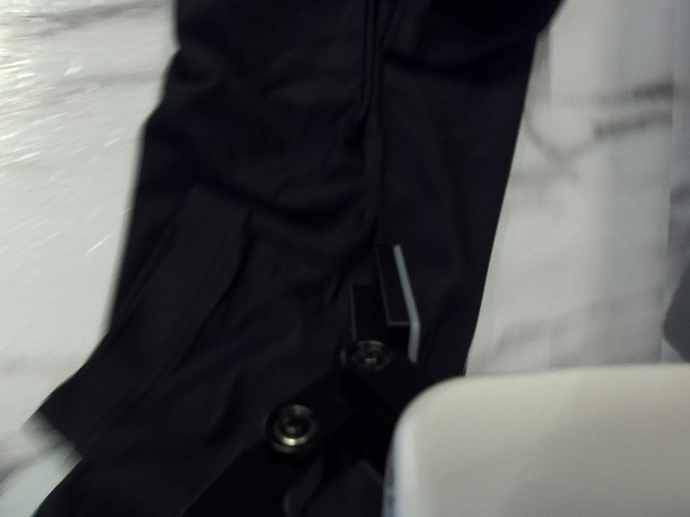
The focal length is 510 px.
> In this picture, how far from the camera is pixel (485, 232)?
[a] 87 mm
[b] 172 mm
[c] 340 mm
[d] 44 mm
[c] 340 mm
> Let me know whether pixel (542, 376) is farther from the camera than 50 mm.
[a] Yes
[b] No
[a] Yes
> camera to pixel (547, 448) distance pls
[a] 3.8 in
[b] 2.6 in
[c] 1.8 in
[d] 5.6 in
[b] 2.6 in
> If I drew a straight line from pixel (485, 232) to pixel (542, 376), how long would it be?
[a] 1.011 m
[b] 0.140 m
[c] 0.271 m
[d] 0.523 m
[c] 0.271 m
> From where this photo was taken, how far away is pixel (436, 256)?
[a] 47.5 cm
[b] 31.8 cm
[b] 31.8 cm
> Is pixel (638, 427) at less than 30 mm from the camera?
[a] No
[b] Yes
[a] No
